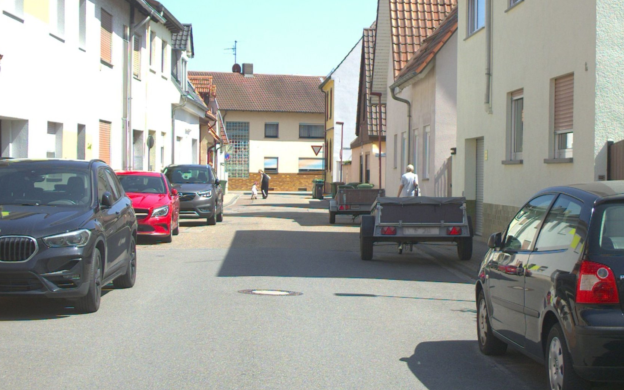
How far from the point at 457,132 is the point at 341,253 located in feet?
37.9

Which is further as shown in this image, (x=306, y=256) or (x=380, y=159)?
(x=380, y=159)

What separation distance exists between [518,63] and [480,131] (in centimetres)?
442

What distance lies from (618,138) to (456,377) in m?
8.60

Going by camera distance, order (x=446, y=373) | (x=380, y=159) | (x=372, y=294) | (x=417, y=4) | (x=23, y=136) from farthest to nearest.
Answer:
(x=380, y=159) > (x=417, y=4) > (x=23, y=136) > (x=372, y=294) > (x=446, y=373)

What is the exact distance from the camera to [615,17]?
17.3m

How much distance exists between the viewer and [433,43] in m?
36.7

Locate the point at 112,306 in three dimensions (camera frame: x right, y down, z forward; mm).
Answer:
(-2174, 1206, 13924)

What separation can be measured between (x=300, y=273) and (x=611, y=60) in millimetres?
5243

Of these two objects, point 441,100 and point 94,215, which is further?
point 441,100

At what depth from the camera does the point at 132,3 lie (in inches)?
1409

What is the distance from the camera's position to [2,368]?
9.82 m

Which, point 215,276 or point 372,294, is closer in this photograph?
point 372,294

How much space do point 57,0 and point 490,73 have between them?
29.7ft

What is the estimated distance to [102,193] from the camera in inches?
562

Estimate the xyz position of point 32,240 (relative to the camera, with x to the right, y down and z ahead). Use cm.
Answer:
(-274, 45, 1249)

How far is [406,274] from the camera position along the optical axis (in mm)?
18768

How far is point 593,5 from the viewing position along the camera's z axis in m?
18.0

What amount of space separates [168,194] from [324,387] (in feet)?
56.9

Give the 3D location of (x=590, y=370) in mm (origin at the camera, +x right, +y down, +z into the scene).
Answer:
(1696, 1061, 7788)

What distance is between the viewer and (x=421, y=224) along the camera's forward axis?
20144mm

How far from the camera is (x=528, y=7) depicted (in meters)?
22.7

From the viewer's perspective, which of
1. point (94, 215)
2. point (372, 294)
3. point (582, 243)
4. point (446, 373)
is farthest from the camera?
point (372, 294)
